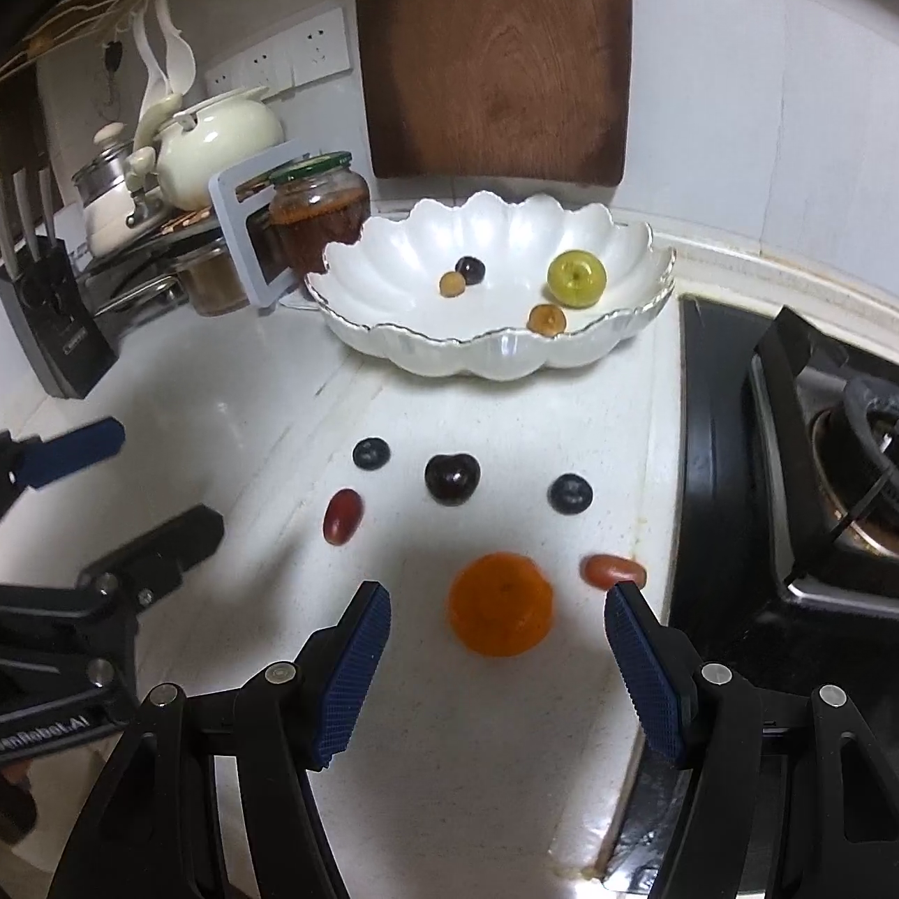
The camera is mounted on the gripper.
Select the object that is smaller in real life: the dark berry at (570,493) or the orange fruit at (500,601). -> The dark berry
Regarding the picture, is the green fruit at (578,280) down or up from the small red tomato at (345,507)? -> Up
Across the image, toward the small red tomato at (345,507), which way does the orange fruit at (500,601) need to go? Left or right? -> Left
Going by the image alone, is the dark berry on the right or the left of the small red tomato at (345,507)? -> Right
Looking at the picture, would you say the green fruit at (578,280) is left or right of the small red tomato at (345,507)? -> Right
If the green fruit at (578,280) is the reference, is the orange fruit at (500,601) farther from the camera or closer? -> Closer
